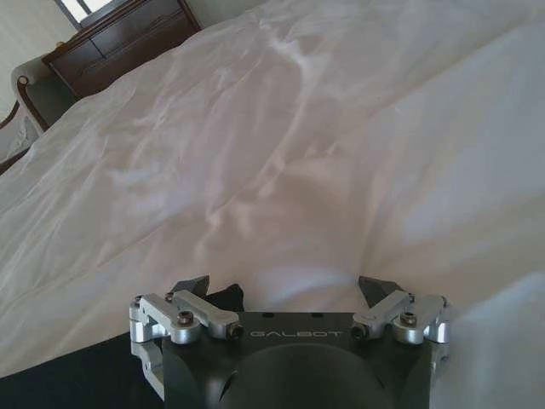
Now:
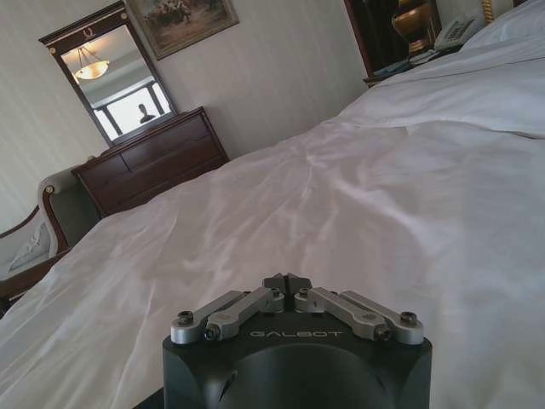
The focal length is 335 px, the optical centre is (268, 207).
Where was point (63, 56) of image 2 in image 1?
out of view
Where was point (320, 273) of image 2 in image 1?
[225, 108]
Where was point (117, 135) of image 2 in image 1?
[85, 15]
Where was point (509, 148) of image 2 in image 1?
out of view
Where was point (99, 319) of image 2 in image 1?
[65, 168]
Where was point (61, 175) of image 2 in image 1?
[32, 64]
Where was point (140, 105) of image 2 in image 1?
out of view
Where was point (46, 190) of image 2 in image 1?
[20, 81]
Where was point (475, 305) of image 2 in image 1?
[315, 109]
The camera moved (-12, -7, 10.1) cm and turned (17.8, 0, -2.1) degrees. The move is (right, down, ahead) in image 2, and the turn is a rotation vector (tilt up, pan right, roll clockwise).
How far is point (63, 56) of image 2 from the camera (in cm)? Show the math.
Match in image 1: out of view, so can't triangulate
Estimated depth ~ 273.5 cm
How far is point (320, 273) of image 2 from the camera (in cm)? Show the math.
Match in image 1: (225, 108)
Lens distortion: small
Corrected for the turn = (225, 108) rotated by (-17.8, 0, 2.1) degrees = (228, 213)
Parallax in x = 228 - 320 = -92 px
Pixels from centre = 228 - 268 = -40 px
Depth = (focal length * move right - pixels from centre * move ahead) / parallax = (335 * (-12) - (-40) * 10.1) / (-92) = (-4020 - (-404)) / (-92) = -3616 / (-92) = 39.3 cm
